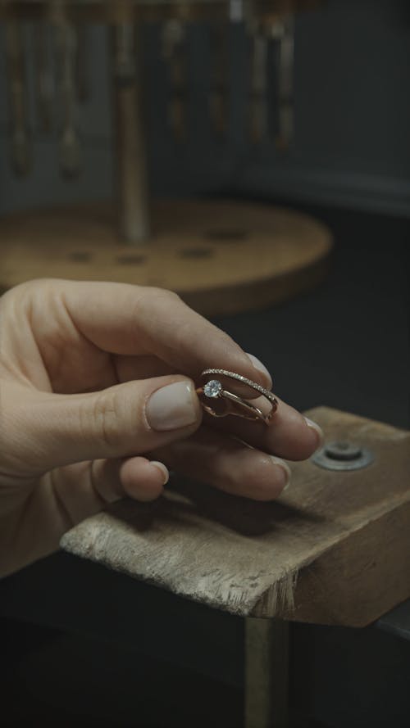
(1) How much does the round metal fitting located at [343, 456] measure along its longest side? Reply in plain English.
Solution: around 0.021 m
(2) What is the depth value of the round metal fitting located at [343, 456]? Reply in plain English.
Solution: 0.528 m, roughly.
